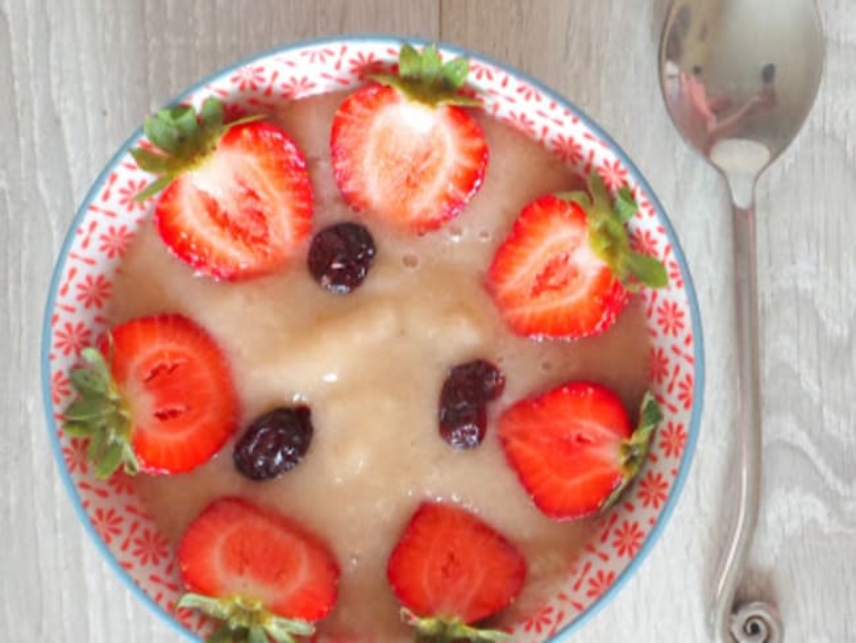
[INFO] the green leaf on strawberry at pixel x=100, y=417_width: 0.5 inches
[INFO] the green strawberry stem at pixel x=181, y=141_width: 0.5 inches
[INFO] the blue bowl rim_width: 5.0 inches
[INFO] the strawberry half at pixel x=410, y=144_width: 1.2 inches
[INFO] length estimate for the dark dried fruit at pixel x=468, y=402: 0.7 inches
[INFO] the green strawberry stem at pixel x=181, y=141 z-depth: 14.6 inches
[INFO] length of the green leaf on strawberry at pixel x=100, y=417: 1.0 inches
[INFO] true length of the green strawberry stem at pixel x=181, y=141: 1.0 inches
